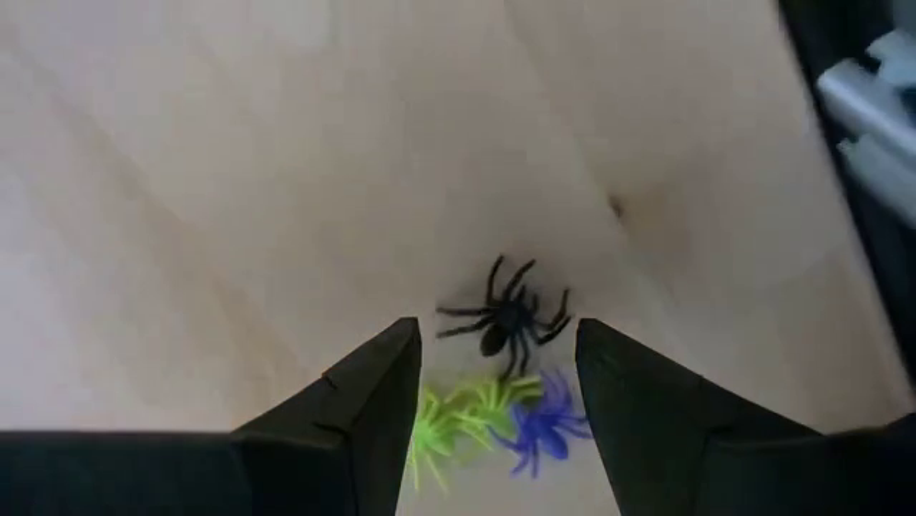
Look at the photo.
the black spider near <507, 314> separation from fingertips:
12 millimeters
